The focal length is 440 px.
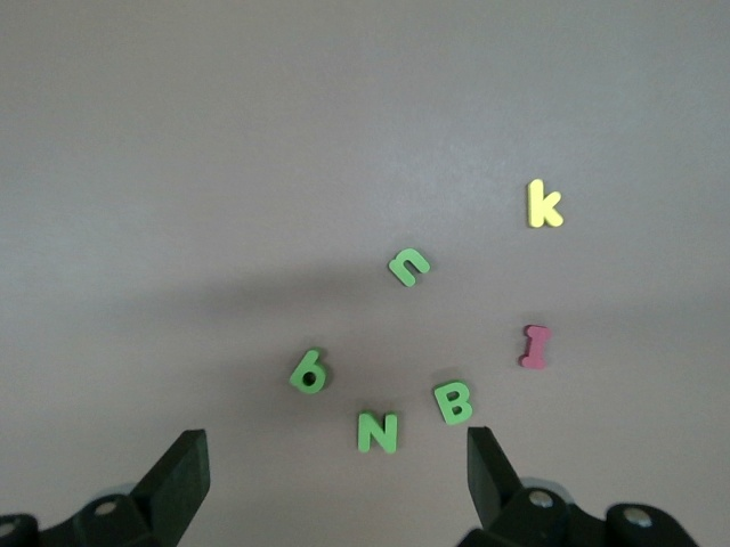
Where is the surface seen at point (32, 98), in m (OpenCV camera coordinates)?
(-0.254, -0.135, 0.332)

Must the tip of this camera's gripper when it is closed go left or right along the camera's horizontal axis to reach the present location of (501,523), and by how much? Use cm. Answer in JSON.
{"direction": "right", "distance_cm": 4.0}

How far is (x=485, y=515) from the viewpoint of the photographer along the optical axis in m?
0.126

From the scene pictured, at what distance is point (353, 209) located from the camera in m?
0.328

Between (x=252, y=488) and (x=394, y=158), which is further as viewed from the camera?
(x=252, y=488)

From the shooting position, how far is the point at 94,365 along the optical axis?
35.2 centimetres

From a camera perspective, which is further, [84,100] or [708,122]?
[84,100]

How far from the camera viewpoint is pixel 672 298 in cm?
32.2

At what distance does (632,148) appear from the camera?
1.026ft

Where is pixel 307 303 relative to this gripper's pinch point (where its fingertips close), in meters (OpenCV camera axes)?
(-0.035, -0.038, 0.173)

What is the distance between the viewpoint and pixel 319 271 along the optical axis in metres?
0.334

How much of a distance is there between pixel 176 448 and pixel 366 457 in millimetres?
240

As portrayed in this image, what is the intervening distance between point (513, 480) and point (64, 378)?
37.3 centimetres

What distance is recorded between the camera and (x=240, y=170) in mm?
330

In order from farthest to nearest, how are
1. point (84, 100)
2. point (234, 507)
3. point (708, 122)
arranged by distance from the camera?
point (234, 507), point (84, 100), point (708, 122)

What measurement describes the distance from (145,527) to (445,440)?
278mm

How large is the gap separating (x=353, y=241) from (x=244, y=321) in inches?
4.13

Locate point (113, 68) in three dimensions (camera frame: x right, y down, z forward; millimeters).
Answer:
(-190, -155, 327)

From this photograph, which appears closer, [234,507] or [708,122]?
[708,122]

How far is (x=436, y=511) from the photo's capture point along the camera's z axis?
350 mm

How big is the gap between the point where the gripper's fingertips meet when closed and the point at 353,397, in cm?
18.2

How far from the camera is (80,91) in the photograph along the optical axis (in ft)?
1.082

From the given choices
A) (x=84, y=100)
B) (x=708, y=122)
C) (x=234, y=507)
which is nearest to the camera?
(x=708, y=122)

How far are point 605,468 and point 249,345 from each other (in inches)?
11.50

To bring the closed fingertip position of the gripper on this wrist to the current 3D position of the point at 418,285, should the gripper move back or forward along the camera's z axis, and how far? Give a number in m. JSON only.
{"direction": "forward", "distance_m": 0.167}

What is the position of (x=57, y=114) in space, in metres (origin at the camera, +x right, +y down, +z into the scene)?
(-0.236, -0.123, 0.333)

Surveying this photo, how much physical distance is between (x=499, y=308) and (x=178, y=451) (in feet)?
0.830
